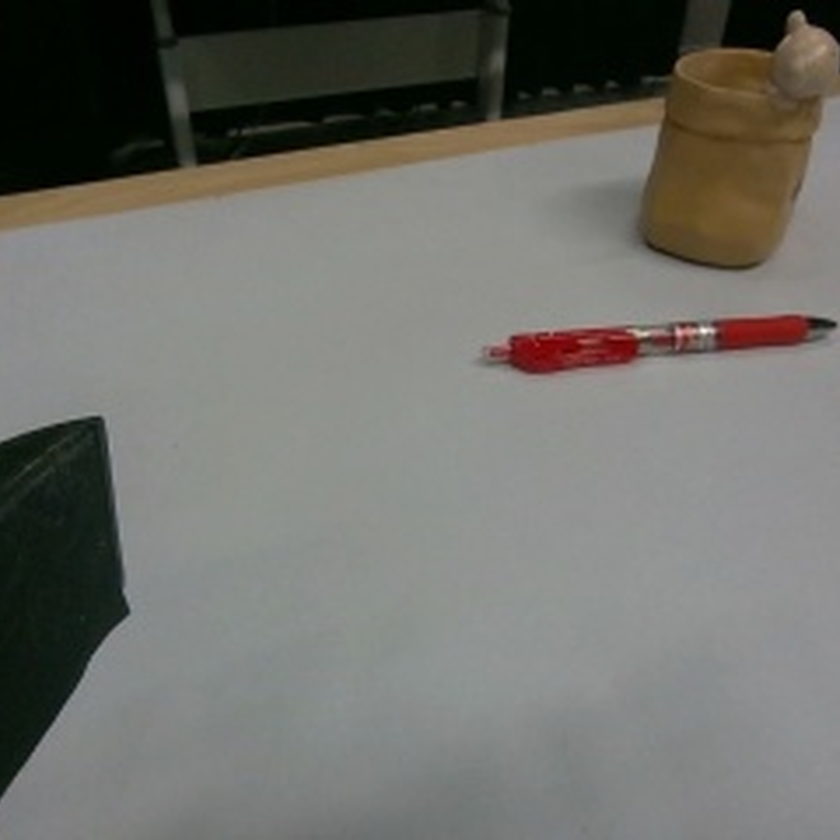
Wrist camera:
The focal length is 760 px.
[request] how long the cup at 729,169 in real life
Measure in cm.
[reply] It comes to about 10.5cm.
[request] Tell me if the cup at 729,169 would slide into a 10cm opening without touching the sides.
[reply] yep
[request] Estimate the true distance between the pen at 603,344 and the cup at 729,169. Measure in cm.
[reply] About 11.3cm apart.
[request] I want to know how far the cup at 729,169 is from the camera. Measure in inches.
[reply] I'd estimate 13.3in.
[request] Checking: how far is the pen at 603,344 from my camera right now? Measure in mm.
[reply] 297mm from the camera.
